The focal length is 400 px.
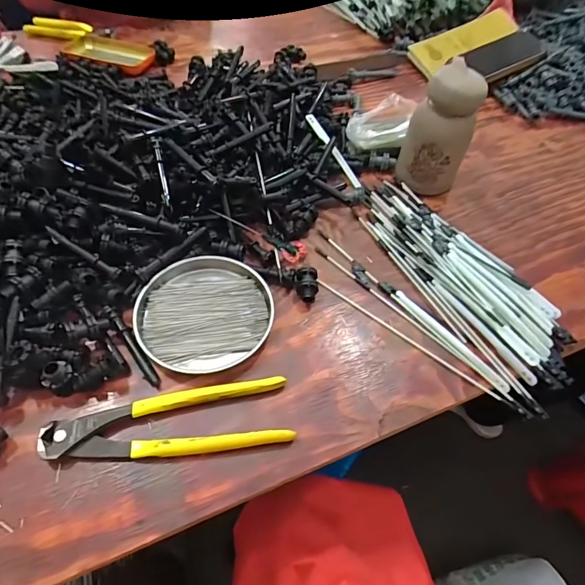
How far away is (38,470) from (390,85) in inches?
29.54

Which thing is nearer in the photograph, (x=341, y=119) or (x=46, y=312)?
(x=46, y=312)

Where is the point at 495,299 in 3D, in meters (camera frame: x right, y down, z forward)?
(0.217, 0.007, 0.428)

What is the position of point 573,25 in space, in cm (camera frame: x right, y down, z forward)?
(57.5, -54.6, 81.7)

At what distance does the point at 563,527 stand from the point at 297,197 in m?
1.08

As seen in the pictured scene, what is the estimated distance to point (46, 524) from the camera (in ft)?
1.00

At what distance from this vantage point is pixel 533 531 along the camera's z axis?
3.471ft

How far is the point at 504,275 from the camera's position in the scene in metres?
0.44

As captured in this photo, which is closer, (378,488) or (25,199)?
(25,199)

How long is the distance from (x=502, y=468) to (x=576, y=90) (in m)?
0.93

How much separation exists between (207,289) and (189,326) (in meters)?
0.05

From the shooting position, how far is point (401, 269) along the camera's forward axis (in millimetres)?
470

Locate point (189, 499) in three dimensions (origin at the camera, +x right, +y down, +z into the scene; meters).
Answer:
(-0.082, 0.165, 0.318)

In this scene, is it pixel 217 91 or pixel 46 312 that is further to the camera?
pixel 217 91

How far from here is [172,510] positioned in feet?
1.02

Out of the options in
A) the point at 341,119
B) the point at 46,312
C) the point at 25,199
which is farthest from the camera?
the point at 341,119

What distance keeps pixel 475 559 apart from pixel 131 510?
128.6cm

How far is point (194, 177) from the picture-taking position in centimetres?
44.6

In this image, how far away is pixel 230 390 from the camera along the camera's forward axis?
36.3 centimetres

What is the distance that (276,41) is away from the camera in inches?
31.29

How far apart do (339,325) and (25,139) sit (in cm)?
45.8

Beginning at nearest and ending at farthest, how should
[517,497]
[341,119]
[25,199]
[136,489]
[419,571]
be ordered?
[136,489]
[25,199]
[419,571]
[341,119]
[517,497]

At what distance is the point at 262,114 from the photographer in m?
0.54
